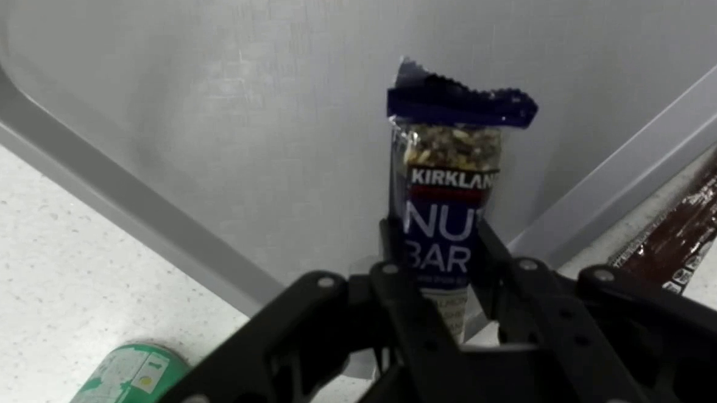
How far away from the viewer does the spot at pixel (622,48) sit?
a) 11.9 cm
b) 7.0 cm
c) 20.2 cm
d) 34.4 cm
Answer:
c)
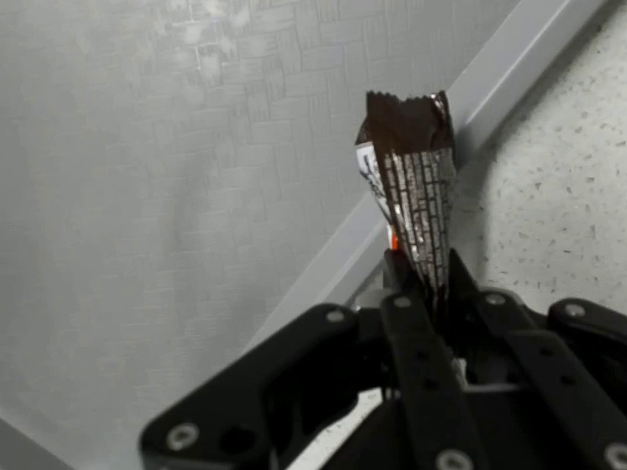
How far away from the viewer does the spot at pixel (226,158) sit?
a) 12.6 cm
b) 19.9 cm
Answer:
b)
